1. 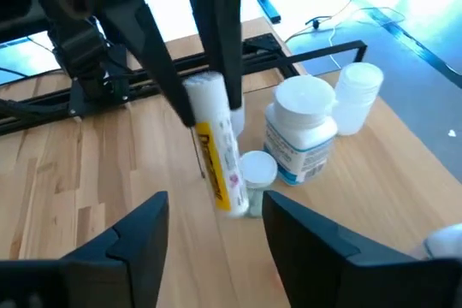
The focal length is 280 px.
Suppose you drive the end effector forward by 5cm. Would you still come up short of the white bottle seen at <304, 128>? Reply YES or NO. YES
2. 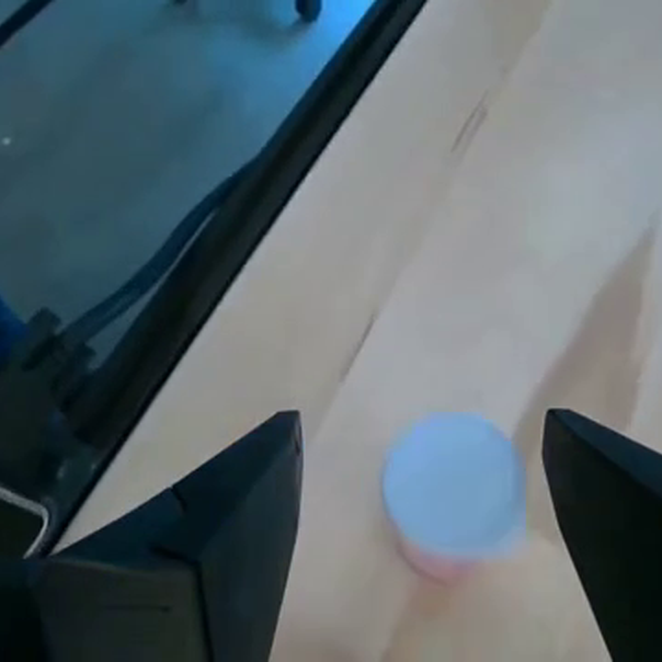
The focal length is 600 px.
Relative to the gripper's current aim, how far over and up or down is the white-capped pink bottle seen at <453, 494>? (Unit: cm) 0.3cm right, 0.9cm down
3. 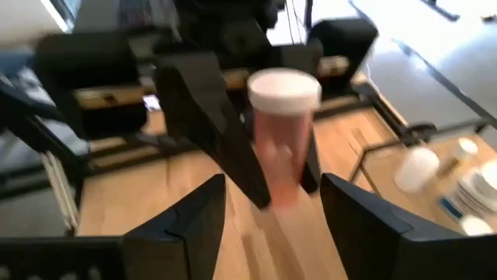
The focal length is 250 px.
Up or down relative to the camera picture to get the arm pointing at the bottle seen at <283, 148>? up
